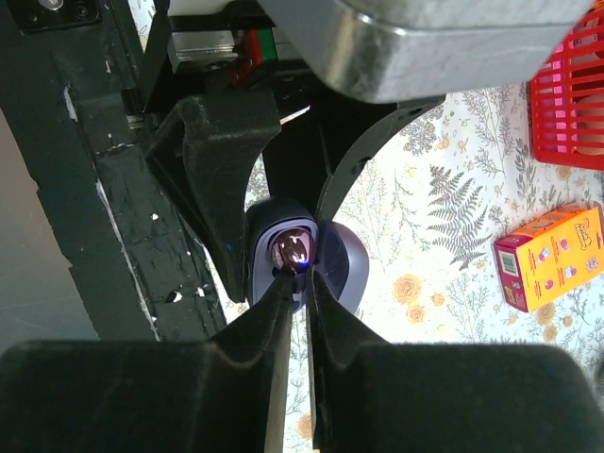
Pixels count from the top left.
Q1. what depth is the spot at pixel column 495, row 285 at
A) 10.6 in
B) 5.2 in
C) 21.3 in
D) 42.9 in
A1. C) 21.3 in

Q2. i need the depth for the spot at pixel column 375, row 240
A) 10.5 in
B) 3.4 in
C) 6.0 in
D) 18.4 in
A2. D) 18.4 in

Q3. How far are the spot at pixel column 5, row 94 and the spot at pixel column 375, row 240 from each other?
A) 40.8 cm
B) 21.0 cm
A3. A) 40.8 cm

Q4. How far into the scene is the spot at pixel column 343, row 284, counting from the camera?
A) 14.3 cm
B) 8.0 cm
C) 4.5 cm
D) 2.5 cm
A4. A) 14.3 cm

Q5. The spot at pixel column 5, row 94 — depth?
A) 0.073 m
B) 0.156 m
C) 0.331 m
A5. C) 0.331 m

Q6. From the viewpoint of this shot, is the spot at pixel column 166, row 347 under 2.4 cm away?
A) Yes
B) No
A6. B) No

